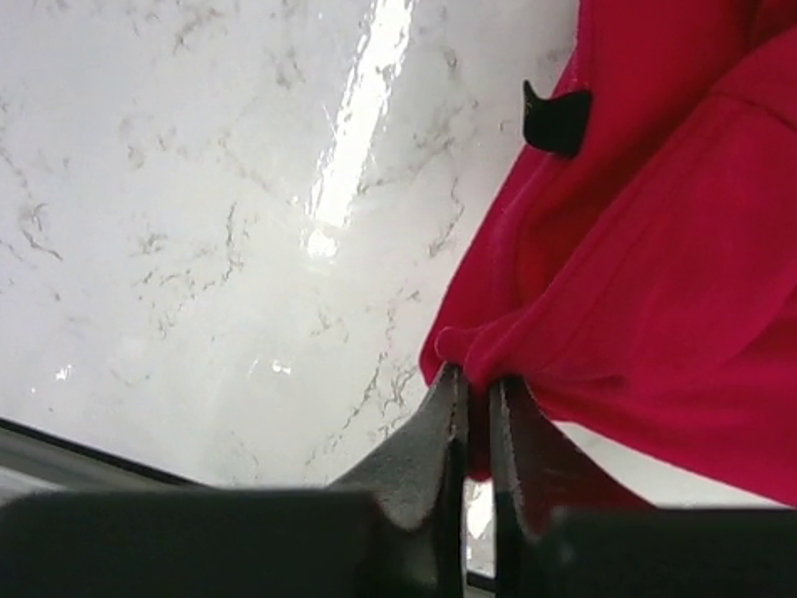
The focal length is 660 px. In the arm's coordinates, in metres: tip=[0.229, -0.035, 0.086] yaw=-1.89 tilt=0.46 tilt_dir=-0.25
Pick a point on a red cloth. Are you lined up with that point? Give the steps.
Red cloth: pixel (759, 286)
Where the gripper would land: (491, 253)
Error right in the picture ≈ 0.072 m
Error up in the picture ≈ 0.008 m, after correcting for the viewing angle (in raw pixels, the point is below the landing spot)
Picture right, in the arm's axes = (cos(yaw), sin(yaw)) = (cos(-1.89), sin(-1.89)) = (-0.314, -0.949)
Picture up, in the arm's axes = (-sin(yaw), cos(yaw)) = (0.949, -0.314)
Move = error right * picture right + error up * picture up = 0.072 * (-0.314, -0.949) + 0.008 * (0.949, -0.314) = (-0.015, -0.071) m
Goal = tip + move = (0.229, -0.035) + (-0.015, -0.071) = (0.214, -0.106) m
Distance to move = sqrt((-0.015)^2 + (-0.071)^2) = 0.073 m
Lined up (within 0.02 m)? 0.073 >= 0.02, so no
